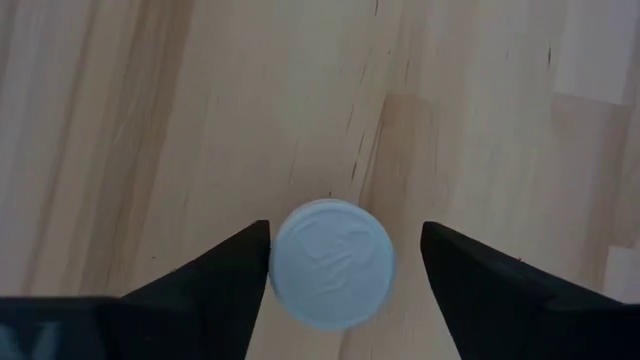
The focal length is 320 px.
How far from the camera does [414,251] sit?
0.175 m

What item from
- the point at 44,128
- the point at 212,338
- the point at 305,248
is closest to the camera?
the point at 212,338

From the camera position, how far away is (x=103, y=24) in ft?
0.558

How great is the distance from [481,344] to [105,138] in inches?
7.41

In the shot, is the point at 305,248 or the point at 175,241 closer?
the point at 305,248

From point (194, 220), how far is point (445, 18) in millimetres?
176

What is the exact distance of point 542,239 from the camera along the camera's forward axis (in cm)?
17.8

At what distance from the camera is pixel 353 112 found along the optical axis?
0.574 feet

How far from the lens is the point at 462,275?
82mm

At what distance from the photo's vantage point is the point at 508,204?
0.583 feet

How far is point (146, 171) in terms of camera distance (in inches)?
6.67

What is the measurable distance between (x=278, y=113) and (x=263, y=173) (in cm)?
3.3

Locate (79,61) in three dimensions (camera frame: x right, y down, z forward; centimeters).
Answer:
(-12.8, -6.4, 16.9)

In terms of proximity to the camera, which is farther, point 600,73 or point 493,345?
point 600,73

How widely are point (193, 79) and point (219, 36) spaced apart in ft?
0.089

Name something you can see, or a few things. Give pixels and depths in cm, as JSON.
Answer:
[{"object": "white cap", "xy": [332, 262], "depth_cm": 9.6}]

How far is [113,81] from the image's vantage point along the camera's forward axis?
0.170 metres

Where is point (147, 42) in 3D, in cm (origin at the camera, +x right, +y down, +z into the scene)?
(-9.3, -7.5, 17.1)
